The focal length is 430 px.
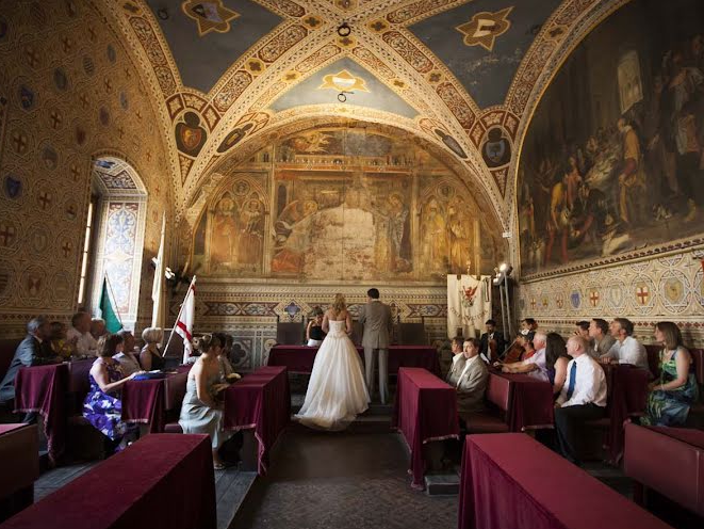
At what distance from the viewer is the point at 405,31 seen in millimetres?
8641

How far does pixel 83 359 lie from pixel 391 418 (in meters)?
4.37

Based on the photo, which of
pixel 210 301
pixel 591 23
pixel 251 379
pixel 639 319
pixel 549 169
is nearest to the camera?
pixel 251 379

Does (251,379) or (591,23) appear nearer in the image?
(251,379)

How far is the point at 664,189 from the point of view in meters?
6.00

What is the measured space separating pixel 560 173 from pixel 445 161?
4.46 m

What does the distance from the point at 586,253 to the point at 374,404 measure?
480cm

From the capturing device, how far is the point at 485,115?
34.7 feet

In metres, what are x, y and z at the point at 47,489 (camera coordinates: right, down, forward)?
(-2.93, 2.16, 4.33)

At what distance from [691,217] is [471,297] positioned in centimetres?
668

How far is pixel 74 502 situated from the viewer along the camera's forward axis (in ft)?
6.57

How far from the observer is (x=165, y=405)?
5.01 meters

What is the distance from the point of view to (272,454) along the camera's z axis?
5.47m

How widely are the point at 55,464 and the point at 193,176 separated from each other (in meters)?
7.85

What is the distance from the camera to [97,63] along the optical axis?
7468 mm

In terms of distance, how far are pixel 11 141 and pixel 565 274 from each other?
374 inches

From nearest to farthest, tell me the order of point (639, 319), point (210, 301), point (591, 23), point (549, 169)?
point (639, 319), point (591, 23), point (549, 169), point (210, 301)

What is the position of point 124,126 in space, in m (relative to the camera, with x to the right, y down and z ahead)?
(-4.40, -2.68, 8.40)

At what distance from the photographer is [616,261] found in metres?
7.05

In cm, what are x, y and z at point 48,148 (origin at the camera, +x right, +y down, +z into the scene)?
(-440, -169, 636)

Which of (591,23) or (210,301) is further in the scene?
(210,301)

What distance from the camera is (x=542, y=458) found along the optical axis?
8.62 ft

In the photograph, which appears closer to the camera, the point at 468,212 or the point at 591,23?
the point at 591,23
